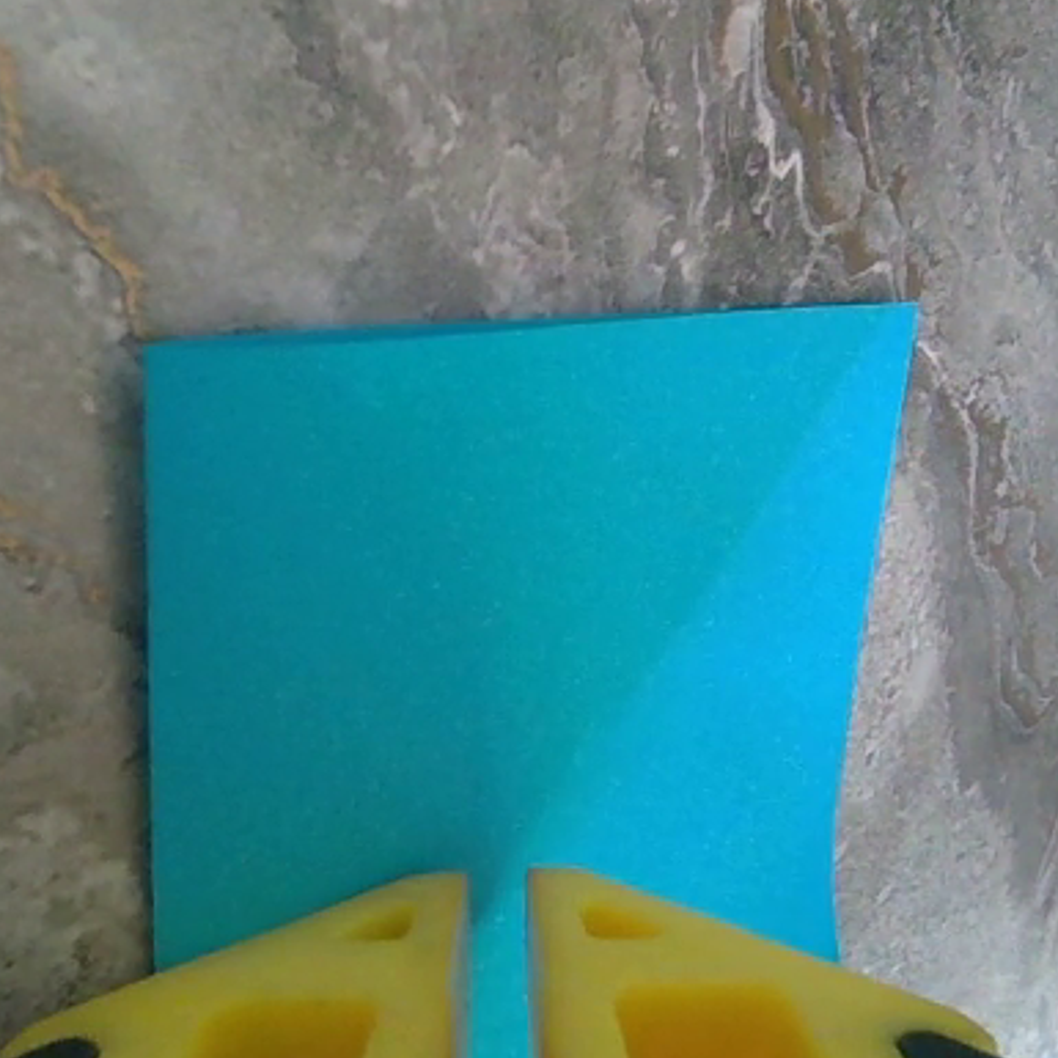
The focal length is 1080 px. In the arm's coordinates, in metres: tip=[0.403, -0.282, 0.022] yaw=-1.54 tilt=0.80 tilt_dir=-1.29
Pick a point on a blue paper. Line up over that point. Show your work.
Blue paper: pixel (507, 592)
Where the gripper would land: (461, 911)
Offset right in the picture ≈ 0.003 m
Offset up in the picture ≈ 0.030 m
Picture right, in the arm's axes = (cos(yaw), sin(yaw)) = (cos(-1.54), sin(-1.54)) = (0.031, -1.000)
Picture up, in the arm's axes = (-sin(yaw), cos(yaw)) = (1.000, 0.031)
Move = offset right · picture right + offset up · picture up = 0.003 · (0.031, -1.000) + 0.030 · (1.000, 0.031) = (0.030, -0.002) m
New position = tip + move = (0.403, -0.282) + (0.030, -0.002) = (0.433, -0.284) m
Length of the move = √(0.030² + (-0.002)²) = 0.030 m
Lined up already (within 0.02 m)? 0.030 ≥ 0.02, so no
